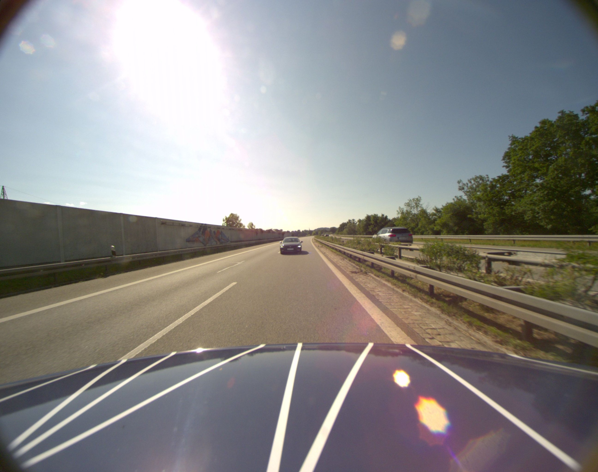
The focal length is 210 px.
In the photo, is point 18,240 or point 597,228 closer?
point 18,240

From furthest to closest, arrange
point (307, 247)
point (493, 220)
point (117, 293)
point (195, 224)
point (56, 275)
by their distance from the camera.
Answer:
point (493, 220) → point (307, 247) → point (195, 224) → point (56, 275) → point (117, 293)

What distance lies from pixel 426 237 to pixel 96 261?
1749cm

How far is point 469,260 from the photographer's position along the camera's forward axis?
4.43m

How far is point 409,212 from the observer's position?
78.1m

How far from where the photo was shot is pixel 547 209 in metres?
24.1

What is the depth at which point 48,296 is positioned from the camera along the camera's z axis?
641 cm

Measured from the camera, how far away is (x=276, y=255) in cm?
1718

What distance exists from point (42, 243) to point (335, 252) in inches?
628

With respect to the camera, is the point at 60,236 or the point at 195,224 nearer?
the point at 60,236

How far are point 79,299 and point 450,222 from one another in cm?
6141

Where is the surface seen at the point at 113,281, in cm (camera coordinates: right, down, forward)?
(-761, 175, 855)

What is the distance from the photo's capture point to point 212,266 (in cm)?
1219

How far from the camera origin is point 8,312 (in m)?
5.12

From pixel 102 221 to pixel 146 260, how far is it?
9.87 feet

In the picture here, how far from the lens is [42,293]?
7090 mm

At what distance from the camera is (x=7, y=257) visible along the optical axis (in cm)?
771

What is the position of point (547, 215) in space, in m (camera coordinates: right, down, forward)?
(28.47, -2.64, 24.16)

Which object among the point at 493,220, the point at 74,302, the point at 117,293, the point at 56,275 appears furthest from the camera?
the point at 493,220

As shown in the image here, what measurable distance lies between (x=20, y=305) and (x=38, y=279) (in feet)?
6.12

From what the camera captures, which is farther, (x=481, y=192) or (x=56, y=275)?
(x=481, y=192)

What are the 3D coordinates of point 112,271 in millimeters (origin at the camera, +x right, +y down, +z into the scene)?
(-9244, 1607, 10317)

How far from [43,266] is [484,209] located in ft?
201
